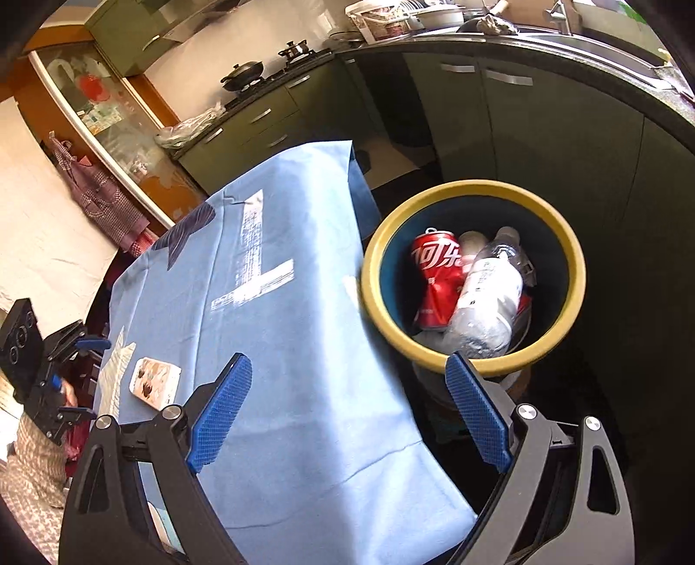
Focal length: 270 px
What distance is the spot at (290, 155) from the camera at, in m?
The depth is 0.401 metres.
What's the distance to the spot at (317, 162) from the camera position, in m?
About 0.392 metres from the camera.
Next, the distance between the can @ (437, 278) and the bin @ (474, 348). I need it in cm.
Close to 9.5 centimetres.
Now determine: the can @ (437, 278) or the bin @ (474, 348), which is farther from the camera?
The can, by depth.
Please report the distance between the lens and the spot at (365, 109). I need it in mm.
It's about 1540 millimetres away.
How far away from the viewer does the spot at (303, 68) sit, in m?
Depth: 1.245 metres.
